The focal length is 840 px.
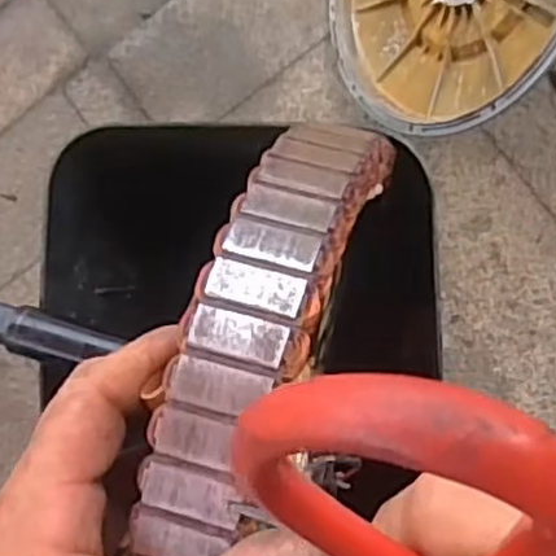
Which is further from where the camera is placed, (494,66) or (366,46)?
(366,46)

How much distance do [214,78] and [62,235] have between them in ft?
1.10

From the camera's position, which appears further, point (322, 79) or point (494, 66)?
point (322, 79)

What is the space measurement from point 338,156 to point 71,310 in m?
0.15

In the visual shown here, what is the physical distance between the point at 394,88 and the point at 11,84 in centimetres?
31.4

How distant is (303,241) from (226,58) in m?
0.46

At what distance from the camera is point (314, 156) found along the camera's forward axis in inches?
9.90

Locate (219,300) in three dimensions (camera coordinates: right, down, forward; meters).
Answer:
(-0.015, 0.006, 0.218)

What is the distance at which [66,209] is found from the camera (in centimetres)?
35.1

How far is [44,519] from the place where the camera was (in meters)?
0.21

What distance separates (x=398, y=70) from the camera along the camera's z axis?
597 mm

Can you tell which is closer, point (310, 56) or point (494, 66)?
point (494, 66)

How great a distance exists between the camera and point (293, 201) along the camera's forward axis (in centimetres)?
23.4

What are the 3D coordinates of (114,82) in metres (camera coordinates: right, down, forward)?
(-0.128, -0.154, 0.675)

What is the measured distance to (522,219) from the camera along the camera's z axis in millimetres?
607

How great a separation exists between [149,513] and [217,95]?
48.4cm

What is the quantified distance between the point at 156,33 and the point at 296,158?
0.46 m

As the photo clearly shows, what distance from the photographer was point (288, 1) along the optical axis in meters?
0.64

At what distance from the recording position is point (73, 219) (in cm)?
35.6

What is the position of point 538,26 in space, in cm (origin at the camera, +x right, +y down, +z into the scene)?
(16.2, -15.6, 51.5)

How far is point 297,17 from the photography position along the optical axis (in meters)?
0.64
